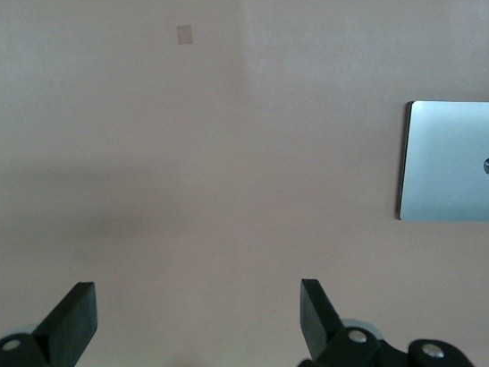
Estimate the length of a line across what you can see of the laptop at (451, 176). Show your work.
Actual size ~ 20.9 cm
Edges: (451, 102), (451, 220)
Size in pixels = 220 - 102 = 118 px
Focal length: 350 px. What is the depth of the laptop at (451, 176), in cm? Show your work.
Depth = focal length * actual size / size in pixels = 350 * 20.9 / 118 = 62.0 cm
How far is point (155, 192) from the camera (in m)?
0.60
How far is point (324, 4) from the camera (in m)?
0.56
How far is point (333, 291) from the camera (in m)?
0.63
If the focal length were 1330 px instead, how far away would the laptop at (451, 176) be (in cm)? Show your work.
Depth = focal length * actual size / size in pixels = 1330 * 20.9 / 118 = 235.6 cm
